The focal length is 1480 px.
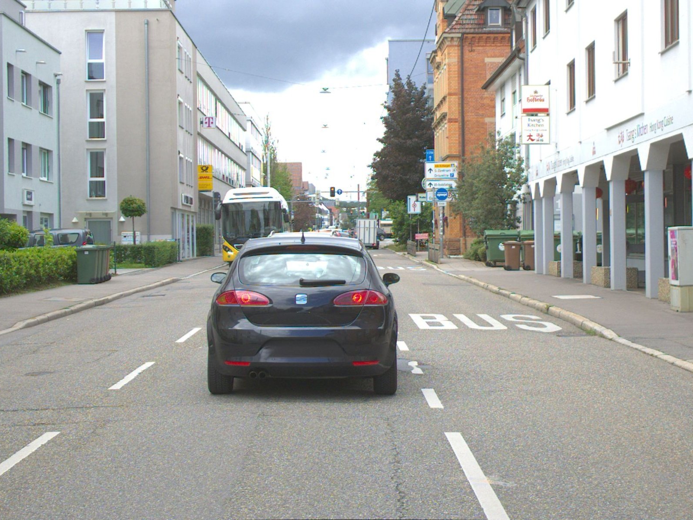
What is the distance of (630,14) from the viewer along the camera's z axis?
104ft

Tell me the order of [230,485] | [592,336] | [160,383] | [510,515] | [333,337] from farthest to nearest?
[592,336] → [160,383] → [333,337] → [230,485] → [510,515]

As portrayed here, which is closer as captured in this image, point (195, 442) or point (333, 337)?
point (195, 442)

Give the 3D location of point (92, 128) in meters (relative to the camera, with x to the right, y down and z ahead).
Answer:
(-11.92, -6.14, 69.71)

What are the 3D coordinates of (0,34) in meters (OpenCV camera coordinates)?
(-12.56, -8.15, 53.90)

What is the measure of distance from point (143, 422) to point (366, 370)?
1893 mm

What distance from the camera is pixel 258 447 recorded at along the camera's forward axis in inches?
403

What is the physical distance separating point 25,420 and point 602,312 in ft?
47.8

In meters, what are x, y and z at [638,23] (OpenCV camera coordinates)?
(6.03, -4.85, 30.59)

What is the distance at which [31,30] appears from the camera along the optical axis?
186 feet

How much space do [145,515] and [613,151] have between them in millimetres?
27981

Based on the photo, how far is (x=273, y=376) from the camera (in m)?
12.7

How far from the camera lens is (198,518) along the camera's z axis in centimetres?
785

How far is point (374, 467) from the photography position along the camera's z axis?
374 inches

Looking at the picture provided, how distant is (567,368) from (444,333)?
209 inches

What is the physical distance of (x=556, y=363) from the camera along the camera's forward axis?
17001 millimetres

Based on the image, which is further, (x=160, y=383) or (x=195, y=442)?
(x=160, y=383)

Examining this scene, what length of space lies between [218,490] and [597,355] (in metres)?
10.3

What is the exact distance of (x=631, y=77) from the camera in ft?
106

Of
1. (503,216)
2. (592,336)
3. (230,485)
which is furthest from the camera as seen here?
(503,216)

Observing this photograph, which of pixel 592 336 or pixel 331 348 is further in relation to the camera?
pixel 592 336

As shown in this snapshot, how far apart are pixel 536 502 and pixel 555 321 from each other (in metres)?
16.3

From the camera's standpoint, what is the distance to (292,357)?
12645mm
